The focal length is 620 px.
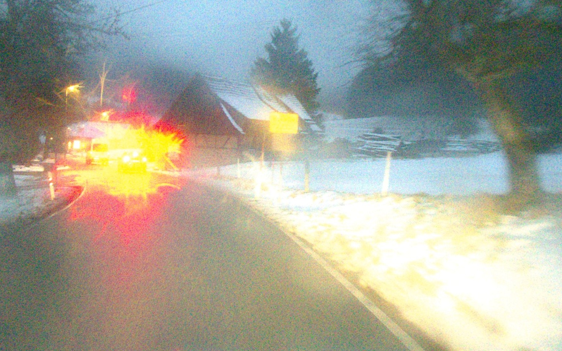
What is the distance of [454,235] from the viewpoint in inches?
345

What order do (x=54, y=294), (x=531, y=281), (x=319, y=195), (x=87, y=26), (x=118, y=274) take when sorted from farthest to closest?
1. (x=87, y=26)
2. (x=319, y=195)
3. (x=118, y=274)
4. (x=54, y=294)
5. (x=531, y=281)

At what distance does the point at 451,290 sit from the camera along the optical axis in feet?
21.0

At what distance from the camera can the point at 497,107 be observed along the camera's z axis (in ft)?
30.1

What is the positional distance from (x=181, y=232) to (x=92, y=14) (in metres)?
14.2

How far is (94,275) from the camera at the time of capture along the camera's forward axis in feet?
26.1

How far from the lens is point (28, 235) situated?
469 inches

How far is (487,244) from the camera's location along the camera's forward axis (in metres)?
7.82

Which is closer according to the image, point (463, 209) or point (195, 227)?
point (463, 209)

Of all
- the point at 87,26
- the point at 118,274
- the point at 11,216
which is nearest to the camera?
the point at 118,274

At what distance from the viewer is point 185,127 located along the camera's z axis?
53.3 metres

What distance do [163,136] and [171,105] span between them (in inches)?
200

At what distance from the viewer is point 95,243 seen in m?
10.8

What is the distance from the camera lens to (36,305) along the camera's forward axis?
21.3ft

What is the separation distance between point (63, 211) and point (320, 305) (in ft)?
41.8

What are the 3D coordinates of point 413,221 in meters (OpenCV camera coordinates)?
(2.29, 0.76, 10.82)

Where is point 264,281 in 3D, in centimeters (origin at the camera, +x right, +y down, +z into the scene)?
(-21, 126, 776)

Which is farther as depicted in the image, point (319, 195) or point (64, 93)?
point (64, 93)

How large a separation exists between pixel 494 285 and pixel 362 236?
4.42 meters

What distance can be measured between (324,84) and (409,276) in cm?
1331

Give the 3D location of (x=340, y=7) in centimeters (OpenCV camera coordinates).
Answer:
(91, -249, 954)

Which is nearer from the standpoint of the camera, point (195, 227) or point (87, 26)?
point (195, 227)

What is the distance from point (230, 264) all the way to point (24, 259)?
10.5 ft
